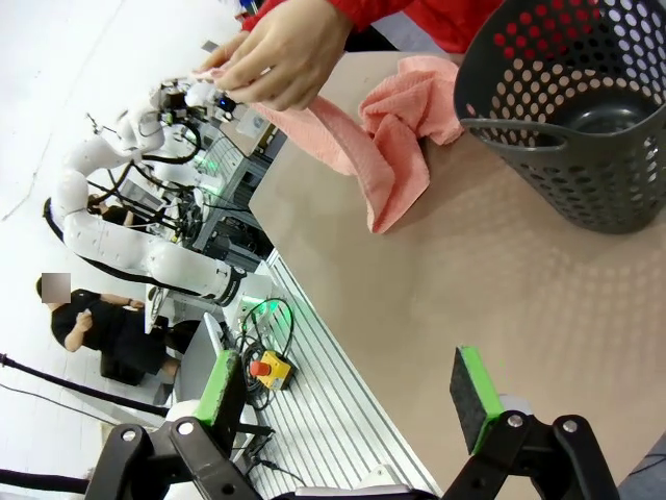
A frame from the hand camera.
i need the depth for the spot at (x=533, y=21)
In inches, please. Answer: approx. 13.2 inches
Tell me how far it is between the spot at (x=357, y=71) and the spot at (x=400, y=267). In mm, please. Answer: approx. 674 millimetres
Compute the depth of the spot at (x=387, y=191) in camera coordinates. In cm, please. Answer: approx. 62.3 centimetres
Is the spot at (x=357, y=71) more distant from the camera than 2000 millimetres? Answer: no
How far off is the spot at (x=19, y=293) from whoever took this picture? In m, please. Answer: approx. 2.218 metres
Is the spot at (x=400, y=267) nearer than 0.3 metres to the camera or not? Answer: no
